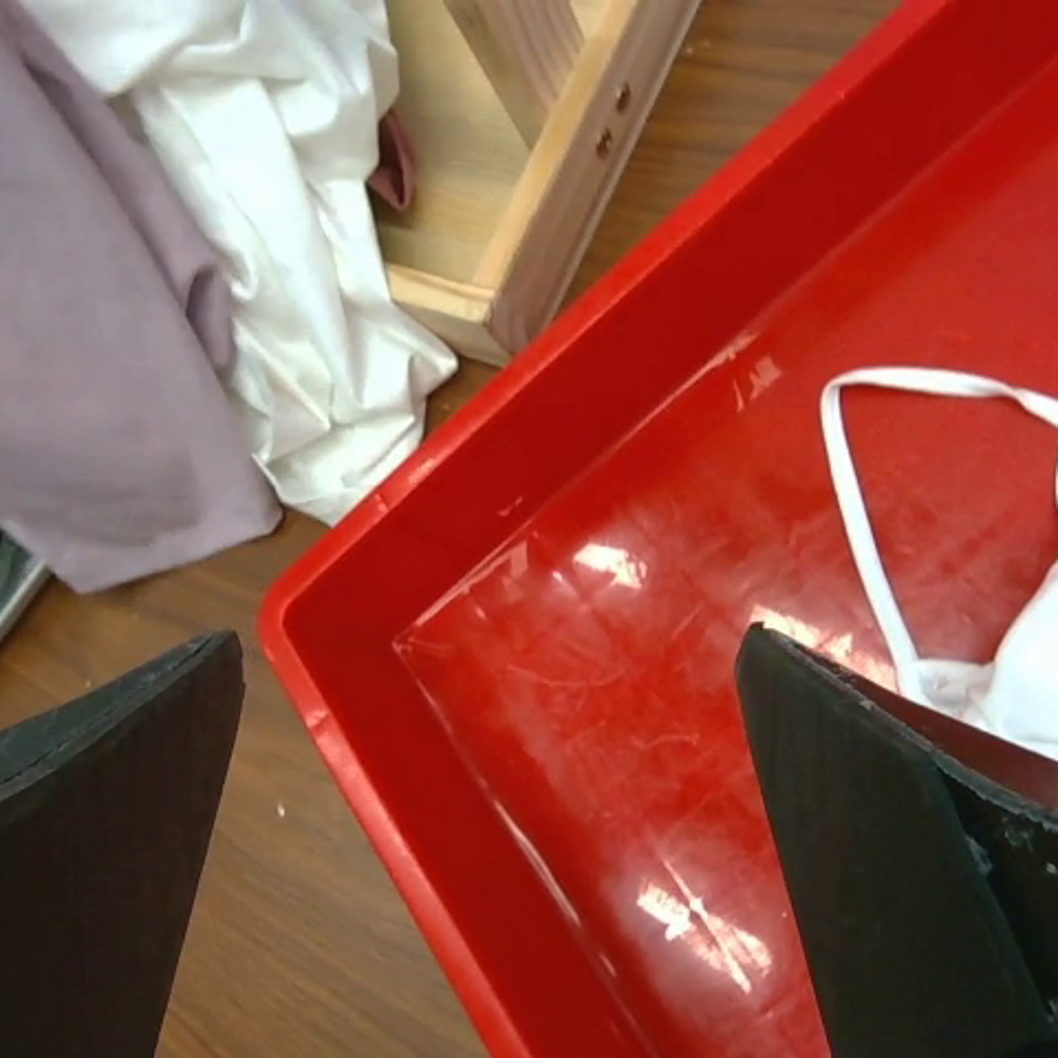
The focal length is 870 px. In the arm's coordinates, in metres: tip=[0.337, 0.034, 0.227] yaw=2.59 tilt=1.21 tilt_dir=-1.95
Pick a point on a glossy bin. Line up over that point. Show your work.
Glossy bin: pixel (501, 651)
Spot straight below the gripper: (715, 733)
Gap right in the image ~ -0.088 m
Gap up in the image ~ 0.038 m
Image right, in the arm's axes = (cos(yaw), sin(yaw)) = (cos(2.59), sin(2.59)) = (-0.852, 0.524)
Image up, in the arm's axes = (-sin(yaw), cos(yaw)) = (-0.524, -0.852)
Move = gap right * image right + gap up * image up = -0.088 * (-0.852, 0.524) + 0.038 * (-0.524, -0.852) = (0.055, -0.078) m
Goal = tip + move = (0.337, 0.034) + (0.055, -0.078) = (0.392, -0.044) m
Distance to move = sqrt(0.055**2 + (-0.078)**2) = 0.095 m
Lined up before moving (within 0.02 m)? 0.095 >= 0.02, so no
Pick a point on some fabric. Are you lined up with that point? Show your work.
Fabric: pixel (1, 292)
Spot straight below the gripper: (715, 733)
Gap right in the image ~ -0.267 m
Gap up in the image ~ 0.186 m
Image right, in the arm's axes = (cos(yaw), sin(yaw)) = (cos(2.59), sin(2.59)) = (-0.852, 0.524)
Image up, in the arm's axes = (-sin(yaw), cos(yaw)) = (-0.524, -0.852)
Move = gap right * image right + gap up * image up = -0.267 * (-0.852, 0.524) + 0.186 * (-0.524, -0.852) = (0.130, -0.298) m
Goal = tip + move = (0.337, 0.034) + (0.130, -0.298) = (0.467, -0.264) m
Distance to move = sqrt(0.130**2 + (-0.298)**2) = 0.325 m
Lined up (within 0.02 m)? 0.325 >= 0.02, so no
